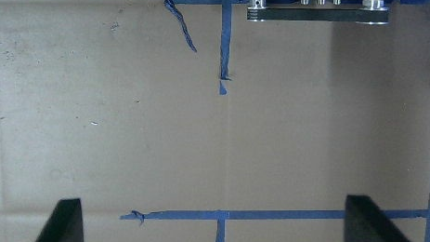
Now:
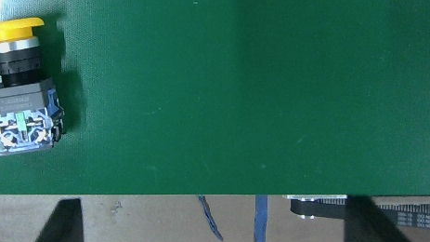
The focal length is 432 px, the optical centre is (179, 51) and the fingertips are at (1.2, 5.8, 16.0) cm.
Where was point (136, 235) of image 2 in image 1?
[130, 47]
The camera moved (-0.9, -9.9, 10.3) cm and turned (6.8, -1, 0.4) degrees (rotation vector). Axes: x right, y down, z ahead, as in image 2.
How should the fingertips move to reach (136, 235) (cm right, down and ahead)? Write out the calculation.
In image 1: (130, 47)
Lens distortion: small
Corrected for the turn = (130, 47) rotated by (-6.8, 1, -0.4) degrees = (138, 99)
Shift in y = 99 - 235 = -136 px
Pixels from centre = 99 - 51 = 48 px
Depth = (focal length · move down - pixels from centre · move ahead) / shift = (432 · (-9.9) - 48 · 10.3) / (-136) = (-4276.8 - 494.4) / (-136) = -4771.2 / (-136) = 35.1 cm
Right of the camera = (x - centre x) · depth / focal length = (136 - 179) · 35.1 / 432 = -3.5 cm
Down from the camera = (y - centre y) · depth / focal length = (235 - 51) · 35.1 / 432 = 15.0 cm
Offset = (right, down, depth) - fingertips = (-3.5, 15.0, 35.1) - (1.2, 5.8, 16.0) = (-4.7, 9.2, 19.1) cm
Between the fingers? no
